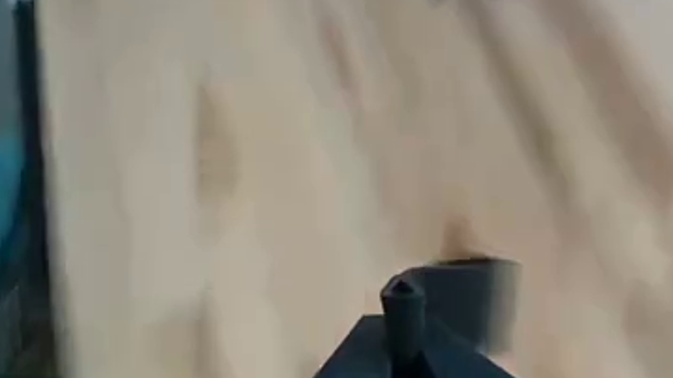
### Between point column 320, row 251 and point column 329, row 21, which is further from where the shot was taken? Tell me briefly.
That would be point column 329, row 21.

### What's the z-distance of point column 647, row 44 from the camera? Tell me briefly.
Roughly 16.2 inches from the viewpoint.

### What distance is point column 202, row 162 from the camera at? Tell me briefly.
Estimated at 16.6 inches.

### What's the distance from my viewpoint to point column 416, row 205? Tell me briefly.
It's about 15.1 inches away.

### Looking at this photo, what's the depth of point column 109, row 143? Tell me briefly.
Looks like 17.4 inches.

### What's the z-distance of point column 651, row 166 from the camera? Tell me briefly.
It's 14.6 inches away.

